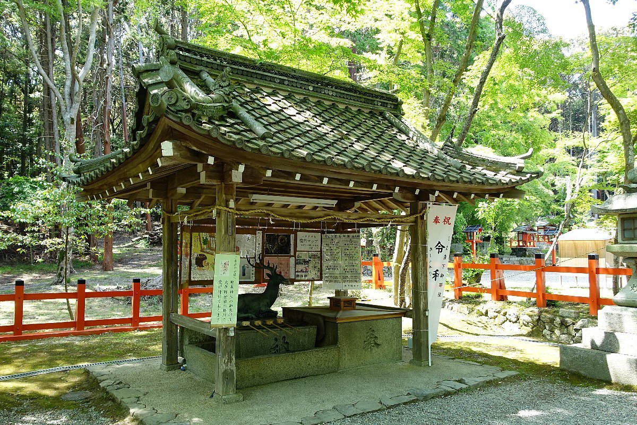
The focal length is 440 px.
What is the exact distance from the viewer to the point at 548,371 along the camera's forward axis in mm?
7266

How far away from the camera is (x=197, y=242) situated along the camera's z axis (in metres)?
7.25

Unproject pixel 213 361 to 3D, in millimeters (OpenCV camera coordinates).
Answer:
(-1486, 2099, 6168)

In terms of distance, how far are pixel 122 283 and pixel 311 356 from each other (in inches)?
524

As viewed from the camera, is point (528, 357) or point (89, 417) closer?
point (89, 417)

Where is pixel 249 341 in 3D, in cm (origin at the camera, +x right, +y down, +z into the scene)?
(-102, 189, 643)

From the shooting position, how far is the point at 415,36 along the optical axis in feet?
39.4

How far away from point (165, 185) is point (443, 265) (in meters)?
4.75

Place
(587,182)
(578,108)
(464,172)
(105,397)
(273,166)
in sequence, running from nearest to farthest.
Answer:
(273,166) → (105,397) → (464,172) → (587,182) → (578,108)

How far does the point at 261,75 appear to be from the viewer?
700 cm

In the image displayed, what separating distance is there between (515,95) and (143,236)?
71.9 ft

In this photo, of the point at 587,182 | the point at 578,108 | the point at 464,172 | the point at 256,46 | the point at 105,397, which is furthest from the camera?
the point at 578,108

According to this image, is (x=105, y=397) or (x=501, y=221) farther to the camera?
(x=501, y=221)

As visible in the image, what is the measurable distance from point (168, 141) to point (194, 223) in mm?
3249

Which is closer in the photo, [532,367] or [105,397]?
[105,397]

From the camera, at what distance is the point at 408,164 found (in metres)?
6.46

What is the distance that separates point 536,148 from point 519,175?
44.2 feet

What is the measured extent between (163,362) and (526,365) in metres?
6.19

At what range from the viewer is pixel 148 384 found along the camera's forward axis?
20.3ft

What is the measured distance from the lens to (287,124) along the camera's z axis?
19.8 ft

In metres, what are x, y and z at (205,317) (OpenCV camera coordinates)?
(-2.92, 2.70, 11.27)

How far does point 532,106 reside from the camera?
61.7 feet

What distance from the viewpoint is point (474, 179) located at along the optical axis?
267 inches
